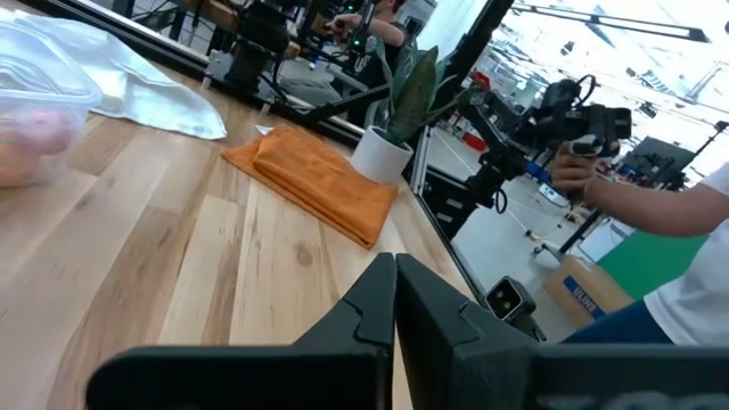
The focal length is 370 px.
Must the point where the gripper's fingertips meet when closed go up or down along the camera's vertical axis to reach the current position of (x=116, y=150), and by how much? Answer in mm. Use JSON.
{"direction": "up", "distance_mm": 77}

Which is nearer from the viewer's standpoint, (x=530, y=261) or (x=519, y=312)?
(x=519, y=312)

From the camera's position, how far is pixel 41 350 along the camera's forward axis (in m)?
0.193

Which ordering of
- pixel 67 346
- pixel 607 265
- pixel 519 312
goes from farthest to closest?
1. pixel 607 265
2. pixel 519 312
3. pixel 67 346

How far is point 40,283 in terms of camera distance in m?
0.221

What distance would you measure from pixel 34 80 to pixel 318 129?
46.8 cm

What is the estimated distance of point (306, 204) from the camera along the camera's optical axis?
1.546 ft

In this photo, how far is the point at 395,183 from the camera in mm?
689

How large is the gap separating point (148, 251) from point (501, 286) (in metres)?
0.390

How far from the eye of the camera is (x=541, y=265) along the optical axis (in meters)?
3.889

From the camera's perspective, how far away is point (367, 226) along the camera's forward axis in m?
0.473

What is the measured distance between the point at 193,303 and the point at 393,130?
46.6 cm

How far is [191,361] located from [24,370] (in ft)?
0.734

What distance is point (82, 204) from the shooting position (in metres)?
0.287

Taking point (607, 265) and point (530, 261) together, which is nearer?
point (607, 265)

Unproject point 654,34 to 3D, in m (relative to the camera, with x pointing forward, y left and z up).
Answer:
(4.275, -3.367, 2.038)

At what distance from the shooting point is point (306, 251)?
391 mm

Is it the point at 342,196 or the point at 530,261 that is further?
the point at 530,261

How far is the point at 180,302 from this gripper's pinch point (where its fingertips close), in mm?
212

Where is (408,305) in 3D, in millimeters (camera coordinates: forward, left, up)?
(84, -9, -22)

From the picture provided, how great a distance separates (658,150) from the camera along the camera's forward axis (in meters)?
3.754

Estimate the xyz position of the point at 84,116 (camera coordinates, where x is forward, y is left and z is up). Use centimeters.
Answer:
(26.6, 20.6, 6.7)

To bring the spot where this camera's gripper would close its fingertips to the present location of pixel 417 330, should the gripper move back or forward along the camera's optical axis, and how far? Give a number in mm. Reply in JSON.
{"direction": "back", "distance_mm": 32}

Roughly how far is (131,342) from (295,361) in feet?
0.784

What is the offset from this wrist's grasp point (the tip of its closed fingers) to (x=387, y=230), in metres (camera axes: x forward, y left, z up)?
(0.423, -0.020, -0.012)

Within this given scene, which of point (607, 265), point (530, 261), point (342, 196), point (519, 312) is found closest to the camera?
point (519, 312)

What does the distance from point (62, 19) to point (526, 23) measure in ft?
19.276
